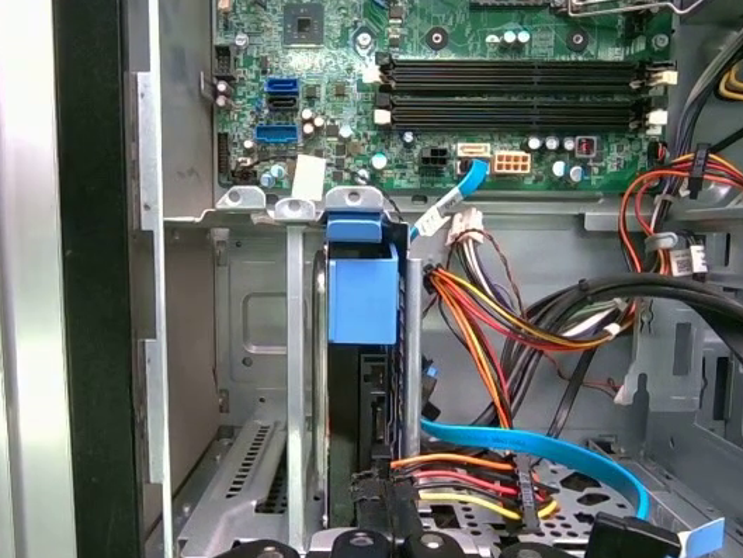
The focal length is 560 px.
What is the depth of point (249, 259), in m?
0.326
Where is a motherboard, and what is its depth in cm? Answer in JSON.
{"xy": [393, 65], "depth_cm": 29.4}
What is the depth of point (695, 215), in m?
0.265
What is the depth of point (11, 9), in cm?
31.9
